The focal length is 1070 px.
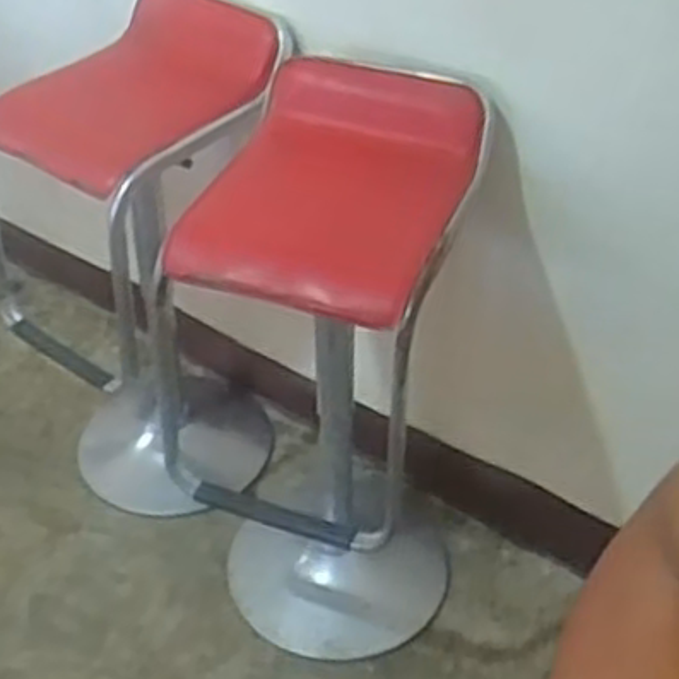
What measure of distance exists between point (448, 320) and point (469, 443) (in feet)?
0.891

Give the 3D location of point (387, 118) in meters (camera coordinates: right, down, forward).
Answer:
(0.067, -0.310, 1.493)

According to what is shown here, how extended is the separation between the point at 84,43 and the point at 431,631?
127.4 cm

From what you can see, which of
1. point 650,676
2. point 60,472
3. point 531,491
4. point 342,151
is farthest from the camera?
point 60,472

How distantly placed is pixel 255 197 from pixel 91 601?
2.660ft

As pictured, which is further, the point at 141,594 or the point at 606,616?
the point at 141,594

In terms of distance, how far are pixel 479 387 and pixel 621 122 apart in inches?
26.97

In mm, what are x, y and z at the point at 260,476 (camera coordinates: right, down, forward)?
(-154, 263, 2100)

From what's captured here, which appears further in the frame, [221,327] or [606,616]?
[221,327]

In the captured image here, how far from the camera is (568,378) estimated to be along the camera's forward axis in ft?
6.814

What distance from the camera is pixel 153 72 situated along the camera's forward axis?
165.0 centimetres

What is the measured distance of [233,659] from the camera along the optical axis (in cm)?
173.7

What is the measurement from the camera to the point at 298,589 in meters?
1.808

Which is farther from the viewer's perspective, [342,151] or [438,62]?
[438,62]

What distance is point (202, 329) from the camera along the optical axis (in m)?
2.149

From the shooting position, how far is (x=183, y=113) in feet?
5.497

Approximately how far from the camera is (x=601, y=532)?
5.904 ft

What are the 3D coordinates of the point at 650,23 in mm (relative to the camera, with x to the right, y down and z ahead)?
(422, -430, 1449)

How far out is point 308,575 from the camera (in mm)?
1817

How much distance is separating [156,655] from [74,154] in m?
0.814

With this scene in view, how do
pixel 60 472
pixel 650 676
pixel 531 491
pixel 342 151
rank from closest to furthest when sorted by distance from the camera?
pixel 650 676 < pixel 342 151 < pixel 531 491 < pixel 60 472

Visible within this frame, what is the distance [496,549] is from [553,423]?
0.337m

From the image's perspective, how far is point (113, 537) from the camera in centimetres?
190.8
